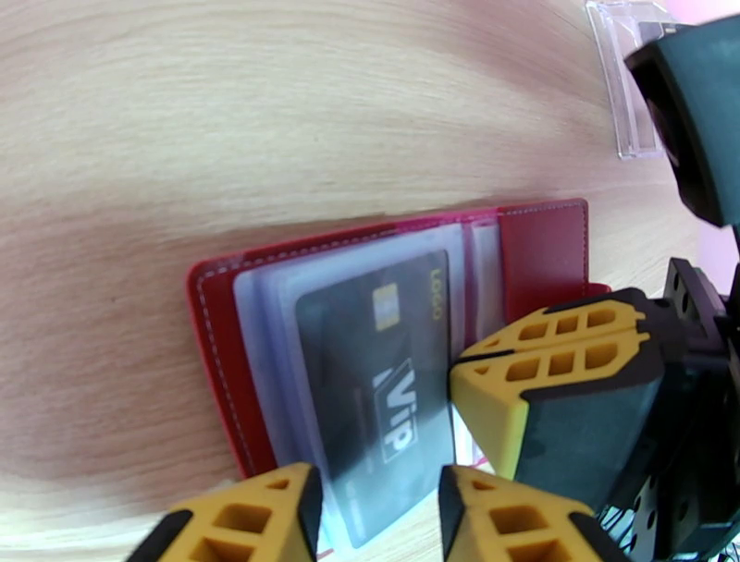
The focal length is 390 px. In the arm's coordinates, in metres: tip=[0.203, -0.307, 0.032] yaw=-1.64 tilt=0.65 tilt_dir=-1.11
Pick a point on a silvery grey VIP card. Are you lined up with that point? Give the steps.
Silvery grey VIP card: at (370, 370)
Spot straight below the gripper: (353, 454)
Error right in the image ≈ 0.005 m
Error up in the image ≈ 0.024 m
Image right, in the arm's axes = (cos(yaw), sin(yaw)) = (cos(-1.64), sin(-1.64)) = (-0.069, -0.998)
Image up, in the arm's axes = (-sin(yaw), cos(yaw)) = (0.998, -0.069)
Move = error right × image right + error up × image up = 0.005 × (-0.069, -0.998) + 0.024 × (0.998, -0.069) = (0.024, -0.007) m
New position = tip + move = (0.203, -0.307) + (0.024, -0.007) = (0.227, -0.314) m
Length of the move = √(0.024² + (-0.007)²) = 0.025 m
Lined up (within 0.02 m)? 0.025 ≥ 0.02, so no
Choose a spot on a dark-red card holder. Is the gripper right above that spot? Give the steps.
Dark-red card holder: at (541, 250)
Spot straight below the gripper: (353, 454)
Error right in the image ≈ 0.086 m
Error up in the image ≈ 0.054 m
Image right, in the arm's axes = (cos(yaw), sin(yaw)) = (cos(-1.64), sin(-1.64)) = (-0.069, -0.998)
Image up, in the arm's axes = (-sin(yaw), cos(yaw)) = (0.998, -0.069)
Move = error right × image right + error up × image up = 0.086 × (-0.069, -0.998) + 0.054 × (0.998, -0.069) = (0.048, -0.090) m
New position = tip + move = (0.203, -0.307) + (0.048, -0.090) = (0.251, -0.397) m
Length of the move = √(0.048² + (-0.090)²) = 0.102 m
Lined up (within 0.02 m)? 0.102 ≥ 0.02, so no
